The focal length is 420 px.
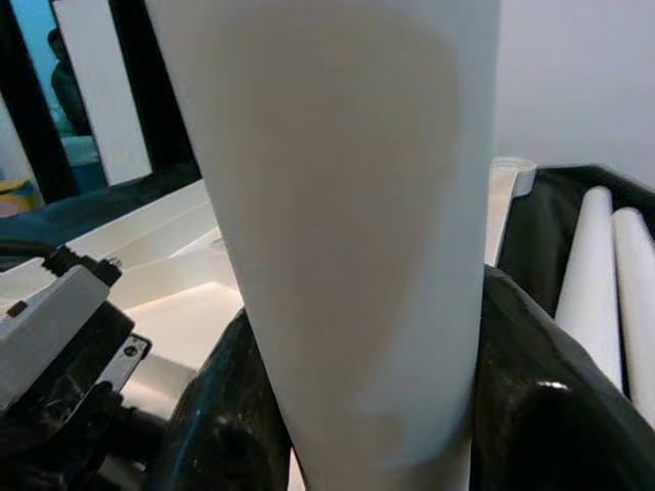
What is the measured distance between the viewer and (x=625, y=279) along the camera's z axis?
0.946 ft

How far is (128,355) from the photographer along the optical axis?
0.549ft

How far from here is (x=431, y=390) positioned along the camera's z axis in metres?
0.06

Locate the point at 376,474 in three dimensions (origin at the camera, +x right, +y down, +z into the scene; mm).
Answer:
(8, 36, 64)

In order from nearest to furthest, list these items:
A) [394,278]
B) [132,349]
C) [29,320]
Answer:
1. [394,278]
2. [29,320]
3. [132,349]

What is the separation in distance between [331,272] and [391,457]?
31mm

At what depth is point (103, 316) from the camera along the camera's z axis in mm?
150

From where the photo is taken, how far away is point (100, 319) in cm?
14.8

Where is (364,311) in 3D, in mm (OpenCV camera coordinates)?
(5, 9, 53)

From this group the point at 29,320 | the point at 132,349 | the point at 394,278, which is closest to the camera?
the point at 394,278

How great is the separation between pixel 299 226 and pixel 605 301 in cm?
28.3

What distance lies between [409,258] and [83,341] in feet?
0.43

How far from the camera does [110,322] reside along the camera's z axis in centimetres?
15.3

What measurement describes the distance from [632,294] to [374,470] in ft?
0.93

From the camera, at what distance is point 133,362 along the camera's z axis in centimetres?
16.8

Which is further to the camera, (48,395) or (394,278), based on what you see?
(48,395)

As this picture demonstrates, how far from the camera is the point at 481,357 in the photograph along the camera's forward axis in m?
0.06

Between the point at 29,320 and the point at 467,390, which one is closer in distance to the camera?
the point at 467,390

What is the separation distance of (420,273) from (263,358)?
27mm

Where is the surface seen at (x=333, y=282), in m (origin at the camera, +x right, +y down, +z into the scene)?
(0.001, 0.006, 0.053)

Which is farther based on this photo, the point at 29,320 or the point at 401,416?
the point at 29,320

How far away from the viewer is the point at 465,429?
65mm
